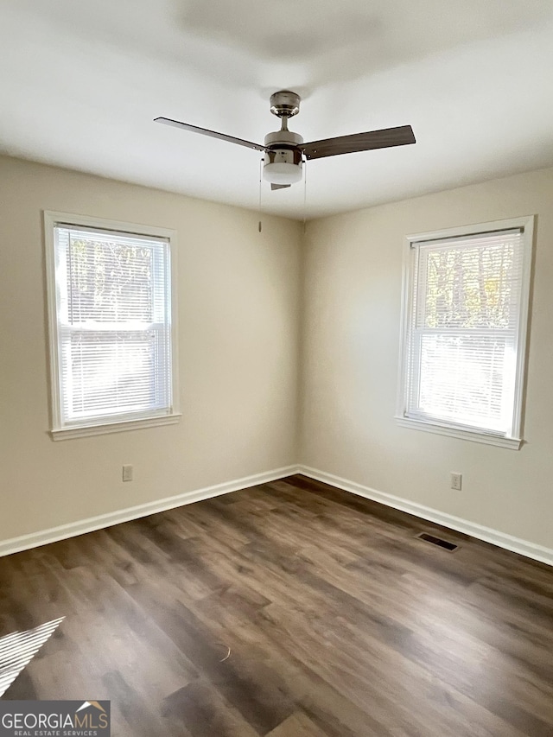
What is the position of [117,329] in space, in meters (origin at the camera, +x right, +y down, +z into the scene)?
(-1.16, -0.29, 3.36)

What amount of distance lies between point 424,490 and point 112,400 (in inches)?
99.2

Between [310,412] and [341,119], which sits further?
[310,412]

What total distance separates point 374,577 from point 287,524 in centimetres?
90

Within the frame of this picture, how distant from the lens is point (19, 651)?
6.82 ft

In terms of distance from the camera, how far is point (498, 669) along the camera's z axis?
6.62 ft

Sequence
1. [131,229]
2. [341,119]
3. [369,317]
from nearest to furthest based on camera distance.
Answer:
1. [341,119]
2. [131,229]
3. [369,317]

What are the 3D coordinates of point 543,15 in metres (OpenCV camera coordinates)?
(0.86, -1.14, 1.47)

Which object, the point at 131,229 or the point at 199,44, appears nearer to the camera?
the point at 199,44

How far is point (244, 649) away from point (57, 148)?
2.87 m

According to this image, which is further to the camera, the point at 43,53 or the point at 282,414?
the point at 282,414

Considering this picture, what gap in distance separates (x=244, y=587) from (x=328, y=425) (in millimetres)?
2036

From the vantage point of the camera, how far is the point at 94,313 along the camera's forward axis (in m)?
3.24

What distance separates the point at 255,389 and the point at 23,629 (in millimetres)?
2533

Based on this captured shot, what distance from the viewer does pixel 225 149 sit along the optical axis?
8.57 feet

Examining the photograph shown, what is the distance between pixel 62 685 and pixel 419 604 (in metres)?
1.77

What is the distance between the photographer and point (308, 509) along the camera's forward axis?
12.4 feet

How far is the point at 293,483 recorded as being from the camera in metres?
4.40

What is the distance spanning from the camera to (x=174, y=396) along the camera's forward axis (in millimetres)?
3719

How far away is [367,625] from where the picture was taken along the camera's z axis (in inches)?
90.7

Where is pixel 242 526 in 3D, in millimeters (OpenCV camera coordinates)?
(-256, 1187, 3434)

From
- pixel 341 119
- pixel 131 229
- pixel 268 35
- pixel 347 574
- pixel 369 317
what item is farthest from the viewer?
pixel 369 317

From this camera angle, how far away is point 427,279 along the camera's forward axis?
355 centimetres
